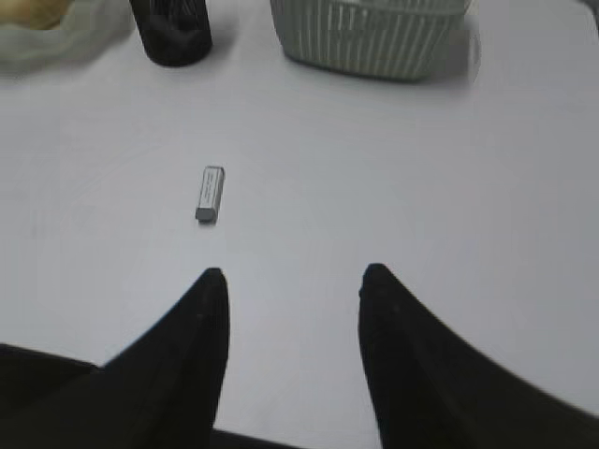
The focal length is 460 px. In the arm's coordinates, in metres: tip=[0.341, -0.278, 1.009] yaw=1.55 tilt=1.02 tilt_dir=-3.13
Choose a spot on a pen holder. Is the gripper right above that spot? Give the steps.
Pen holder: pixel (172, 29)
Going straight down, the gripper lands at: (307, 432)
Offset right in the image ~ -0.126 m
Offset up in the image ~ 0.364 m
Image right, in the arm's axes = (cos(yaw), sin(yaw)) = (cos(1.55), sin(1.55)) = (0.021, 1.000)
Image up, in the arm's axes = (-sin(yaw), cos(yaw)) = (-1.000, 0.021)
Move = offset right * image right + offset up * image up = -0.126 * (0.021, 1.000) + 0.364 * (-1.000, 0.021) = (-0.367, -0.118) m
Goal = tip + move = (0.341, -0.278) + (-0.367, -0.118) = (-0.026, -0.396) m
Length of the move = sqrt((-0.367)**2 + (-0.118)**2) = 0.386 m
Lined up (within 0.02 m)? 0.386 >= 0.02, so no
